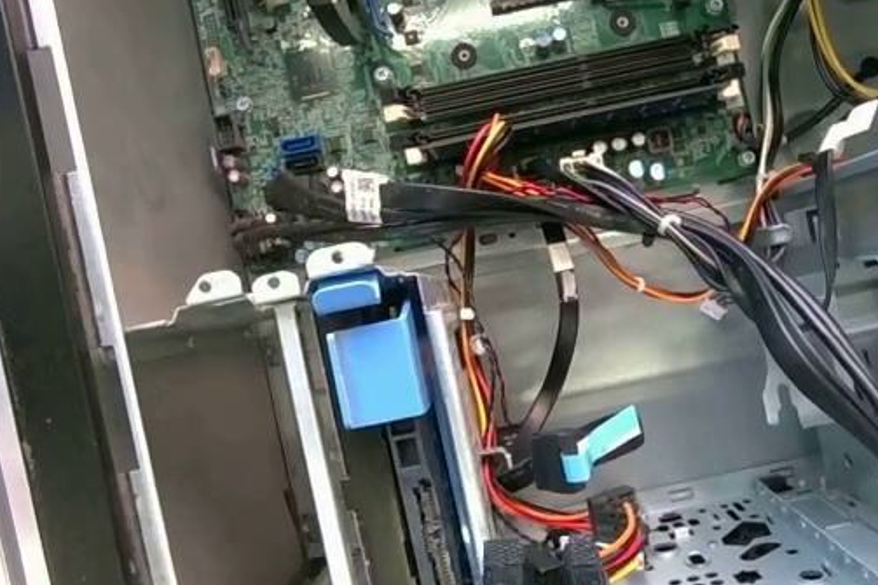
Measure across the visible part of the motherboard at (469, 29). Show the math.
True size ≈ 24.5 cm
Edge pixels: (201, 45), (729, 15)
Apparent size = sqrt((729 - 201)^2 + (45 - 15)^2) = 529 px
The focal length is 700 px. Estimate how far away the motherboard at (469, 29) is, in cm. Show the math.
Depth = focal length * true size / apparent size = 700 * 24.5 / 529 = 32.4 cm
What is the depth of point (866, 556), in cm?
24.5
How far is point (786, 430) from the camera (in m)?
0.34
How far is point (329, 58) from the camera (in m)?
0.32
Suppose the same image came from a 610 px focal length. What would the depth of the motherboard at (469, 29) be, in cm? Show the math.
Depth = focal length * true size / apparent size = 610 * 24.5 / 529 = 28.3 cm
